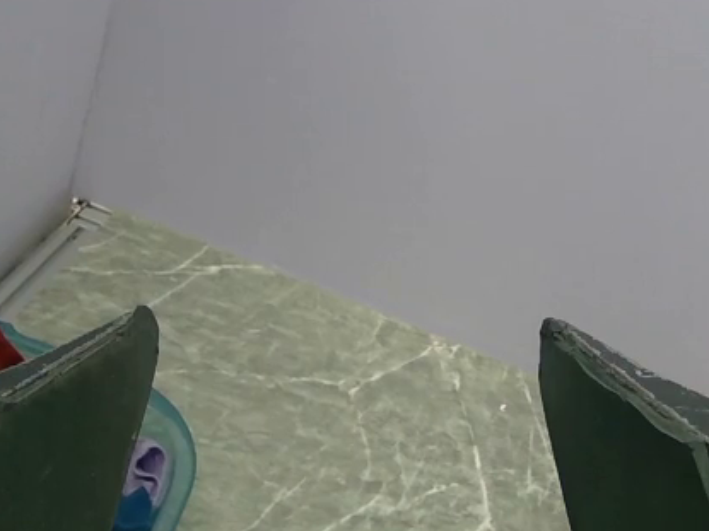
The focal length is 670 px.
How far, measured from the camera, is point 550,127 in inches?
27.49

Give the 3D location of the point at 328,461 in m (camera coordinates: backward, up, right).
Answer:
(-0.608, -0.177, -0.023)

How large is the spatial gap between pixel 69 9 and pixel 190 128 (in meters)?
0.182

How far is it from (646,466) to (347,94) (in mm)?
651

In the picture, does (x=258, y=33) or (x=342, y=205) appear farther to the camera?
(x=342, y=205)

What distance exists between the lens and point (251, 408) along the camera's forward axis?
624 mm

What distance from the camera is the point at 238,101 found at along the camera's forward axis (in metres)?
0.723

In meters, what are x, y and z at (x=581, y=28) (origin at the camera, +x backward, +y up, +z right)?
(-0.646, 0.234, 0.224)

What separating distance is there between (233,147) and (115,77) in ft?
0.476

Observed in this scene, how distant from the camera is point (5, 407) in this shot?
91 millimetres

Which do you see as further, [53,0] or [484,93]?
[484,93]

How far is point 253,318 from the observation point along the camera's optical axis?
2.394 ft

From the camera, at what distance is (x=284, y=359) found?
2.282ft

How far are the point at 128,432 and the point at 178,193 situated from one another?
679 mm

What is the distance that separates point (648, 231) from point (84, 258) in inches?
24.25

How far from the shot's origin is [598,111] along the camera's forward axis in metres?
0.685

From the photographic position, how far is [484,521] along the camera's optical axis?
0.622m

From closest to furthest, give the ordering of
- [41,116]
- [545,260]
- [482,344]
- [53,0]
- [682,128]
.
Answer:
[53,0], [41,116], [682,128], [545,260], [482,344]

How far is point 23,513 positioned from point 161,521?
1.128 feet

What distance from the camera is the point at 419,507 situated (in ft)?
1.986

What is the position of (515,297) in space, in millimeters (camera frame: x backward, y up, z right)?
(-807, -39, 195)

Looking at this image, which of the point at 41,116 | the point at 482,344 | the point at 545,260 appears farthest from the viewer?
the point at 482,344

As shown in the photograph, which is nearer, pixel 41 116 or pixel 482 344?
pixel 41 116
